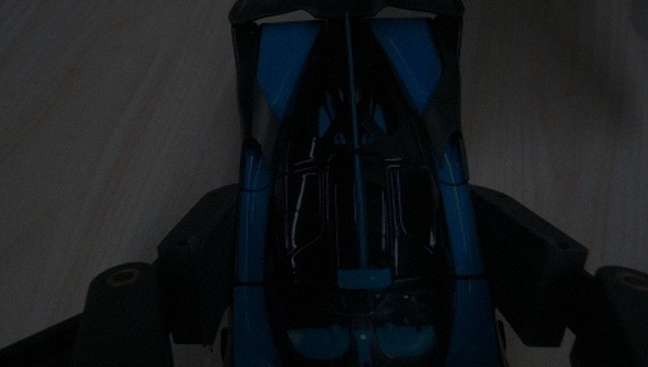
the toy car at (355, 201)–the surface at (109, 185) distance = 0.092 m
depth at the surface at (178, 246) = 0.061 m
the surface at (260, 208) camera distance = 0.079 m
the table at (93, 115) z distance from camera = 0.124 m
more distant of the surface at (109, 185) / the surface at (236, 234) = the surface at (109, 185)
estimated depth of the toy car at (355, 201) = 0.072 m
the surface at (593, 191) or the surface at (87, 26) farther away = the surface at (87, 26)
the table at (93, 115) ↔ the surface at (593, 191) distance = 0.180 m
